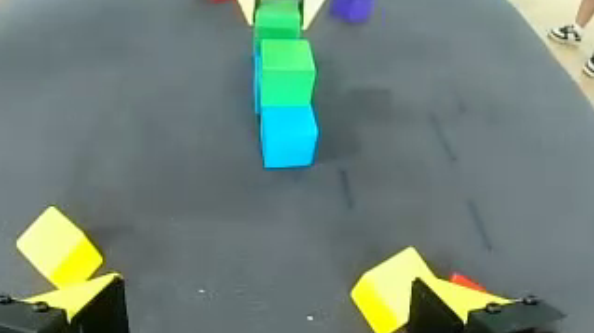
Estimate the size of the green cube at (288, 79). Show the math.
Real size ~ 4.0 cm
Opposite edges: (288, 39), (288, 105)
Size in pixels = 105 - 39 = 66 px
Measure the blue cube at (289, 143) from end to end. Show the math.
Real size ~ 3.6 cm
Opposite edges: (289, 106), (289, 166)
Size in pixels = 166 - 106 = 60 px
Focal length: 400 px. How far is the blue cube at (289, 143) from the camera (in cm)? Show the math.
Depth = focal length * real size / size in pixels = 400 * 3.6 / 60 = 24.0 cm
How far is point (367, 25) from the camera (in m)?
0.365
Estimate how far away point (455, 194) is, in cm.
23.8
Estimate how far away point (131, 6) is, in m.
0.371
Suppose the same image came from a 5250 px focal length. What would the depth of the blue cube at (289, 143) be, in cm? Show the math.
Depth = focal length * real size / size in pixels = 5250 * 3.6 / 60 = 315.0 cm
